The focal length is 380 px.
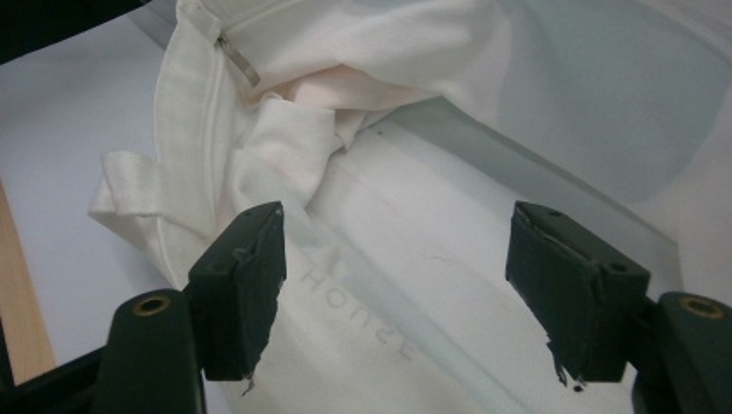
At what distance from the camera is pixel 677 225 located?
0.165 meters

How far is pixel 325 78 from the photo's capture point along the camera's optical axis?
0.707 ft

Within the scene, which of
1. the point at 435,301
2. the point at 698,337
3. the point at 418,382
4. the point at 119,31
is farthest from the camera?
the point at 119,31

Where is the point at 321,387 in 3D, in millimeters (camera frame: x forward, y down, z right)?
(134, 65, -15)

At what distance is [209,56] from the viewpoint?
200mm

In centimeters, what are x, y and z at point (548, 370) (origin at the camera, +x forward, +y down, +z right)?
(16.0, 7.0, 7.9)

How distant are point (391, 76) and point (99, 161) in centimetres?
22.7

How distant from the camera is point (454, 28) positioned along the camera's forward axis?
7.41 inches

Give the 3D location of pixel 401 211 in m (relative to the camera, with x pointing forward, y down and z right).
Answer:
(0.216, 0.003, 0.021)

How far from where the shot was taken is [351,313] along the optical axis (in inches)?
5.64

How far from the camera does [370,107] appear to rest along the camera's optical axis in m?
0.229

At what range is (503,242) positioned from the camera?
19.7 centimetres

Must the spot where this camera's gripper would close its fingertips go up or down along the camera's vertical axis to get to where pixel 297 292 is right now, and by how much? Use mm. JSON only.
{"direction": "down", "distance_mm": 27}

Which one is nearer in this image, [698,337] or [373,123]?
[698,337]

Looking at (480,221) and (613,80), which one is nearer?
(613,80)

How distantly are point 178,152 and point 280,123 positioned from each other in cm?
6.1

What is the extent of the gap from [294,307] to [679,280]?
17.1 centimetres

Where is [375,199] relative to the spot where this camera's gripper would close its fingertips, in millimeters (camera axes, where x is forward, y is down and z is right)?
(110, -11, -3)

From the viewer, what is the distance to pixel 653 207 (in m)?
0.172

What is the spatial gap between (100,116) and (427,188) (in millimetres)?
276

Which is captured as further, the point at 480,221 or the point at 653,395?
the point at 480,221

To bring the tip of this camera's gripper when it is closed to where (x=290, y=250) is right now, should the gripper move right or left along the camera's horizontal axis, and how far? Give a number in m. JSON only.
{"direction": "left", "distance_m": 0.040}

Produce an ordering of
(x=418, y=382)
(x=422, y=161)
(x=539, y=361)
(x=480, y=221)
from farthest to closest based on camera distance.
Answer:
(x=422, y=161), (x=480, y=221), (x=539, y=361), (x=418, y=382)

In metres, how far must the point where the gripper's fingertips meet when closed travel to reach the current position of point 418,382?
0.062

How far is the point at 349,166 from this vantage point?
23.8cm

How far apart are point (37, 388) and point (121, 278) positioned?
0.186 m

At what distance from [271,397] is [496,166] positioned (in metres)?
0.172
